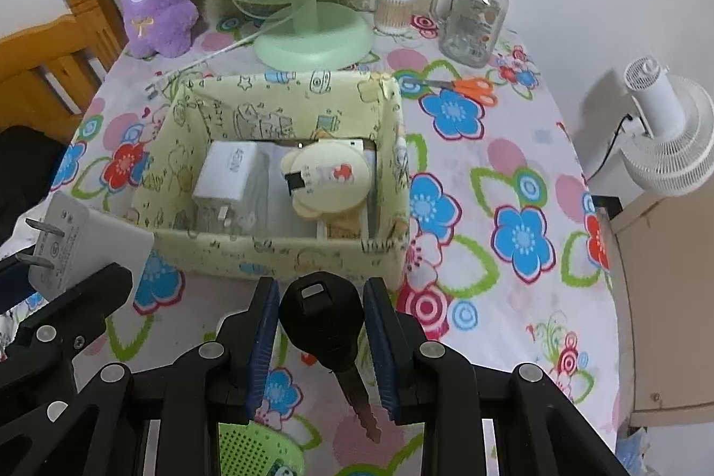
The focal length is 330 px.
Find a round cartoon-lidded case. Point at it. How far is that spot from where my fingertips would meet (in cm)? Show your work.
Where the fingertips would meet: pixel (323, 295), depth ≈ 12.9 cm
Round cartoon-lidded case: pixel (327, 175), depth ≈ 28.5 cm
Ahead = object depth - fingertip depth = 28.5 - 12.9 = 15.6 cm
Right of the fingertips ≈ 0.5 cm
Down from the fingertips ≈ -6.2 cm
Total distance = sqrt(ahead^2 + right^2 + down^2) = sqrt(15.6^2 + 0.5^2 + (-6.2)^2) = 16.8 cm
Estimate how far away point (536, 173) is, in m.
0.32
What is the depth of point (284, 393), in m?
0.24
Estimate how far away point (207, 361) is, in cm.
7.3
